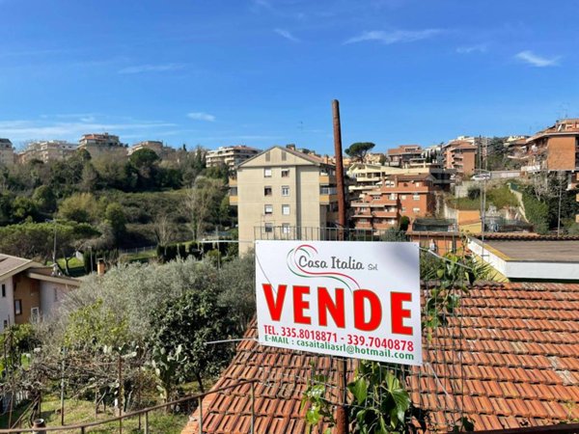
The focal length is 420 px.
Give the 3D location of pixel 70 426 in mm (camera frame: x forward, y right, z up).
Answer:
(2701, -1419, -1362)

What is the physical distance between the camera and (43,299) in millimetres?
19656

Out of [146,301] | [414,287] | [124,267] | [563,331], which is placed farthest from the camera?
[124,267]

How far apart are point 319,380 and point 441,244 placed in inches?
72.8

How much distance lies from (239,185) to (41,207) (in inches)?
909

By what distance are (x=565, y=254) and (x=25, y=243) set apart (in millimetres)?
31131

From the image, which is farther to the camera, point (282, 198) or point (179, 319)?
point (282, 198)

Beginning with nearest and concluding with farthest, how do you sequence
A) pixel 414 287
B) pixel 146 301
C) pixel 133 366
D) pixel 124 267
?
pixel 414 287 < pixel 133 366 < pixel 146 301 < pixel 124 267

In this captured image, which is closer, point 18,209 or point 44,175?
point 18,209

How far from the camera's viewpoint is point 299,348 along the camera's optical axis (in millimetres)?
2898

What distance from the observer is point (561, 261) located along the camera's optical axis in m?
6.09

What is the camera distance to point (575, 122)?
43375mm

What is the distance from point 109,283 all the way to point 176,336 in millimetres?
5910

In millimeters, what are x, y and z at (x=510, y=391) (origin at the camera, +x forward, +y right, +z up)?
(4051, 2156, -1695)

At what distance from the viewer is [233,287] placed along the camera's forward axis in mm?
14703

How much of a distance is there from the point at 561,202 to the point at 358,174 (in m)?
31.4

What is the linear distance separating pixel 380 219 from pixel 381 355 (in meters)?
40.2

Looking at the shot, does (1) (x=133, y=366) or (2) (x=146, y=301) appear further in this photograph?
(2) (x=146, y=301)

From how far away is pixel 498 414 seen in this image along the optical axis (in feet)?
12.4

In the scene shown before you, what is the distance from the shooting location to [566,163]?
126 ft

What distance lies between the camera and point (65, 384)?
9.05 m

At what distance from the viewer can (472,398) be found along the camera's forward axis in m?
3.95

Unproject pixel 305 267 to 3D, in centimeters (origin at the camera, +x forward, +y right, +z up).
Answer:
(286, 11, -35)
